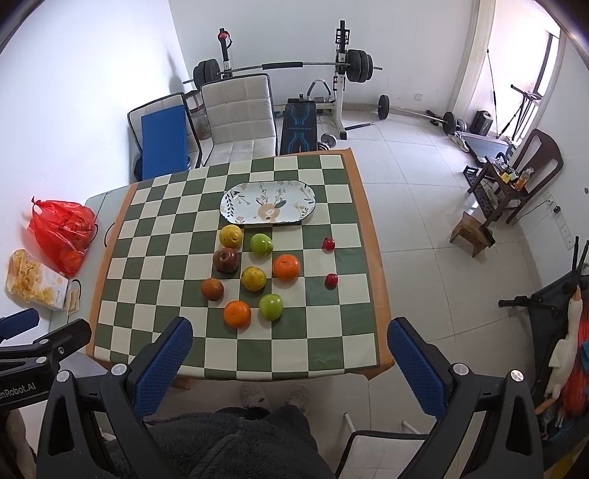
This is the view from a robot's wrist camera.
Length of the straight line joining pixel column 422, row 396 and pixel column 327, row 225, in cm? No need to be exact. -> 57 centimetres
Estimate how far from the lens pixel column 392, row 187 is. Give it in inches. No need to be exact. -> 65 inches
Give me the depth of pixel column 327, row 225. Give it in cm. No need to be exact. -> 63 centimetres
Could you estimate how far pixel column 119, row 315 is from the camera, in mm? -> 504 millimetres
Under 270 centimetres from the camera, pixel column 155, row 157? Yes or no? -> yes
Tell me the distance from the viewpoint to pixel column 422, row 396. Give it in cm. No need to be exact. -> 7 centimetres
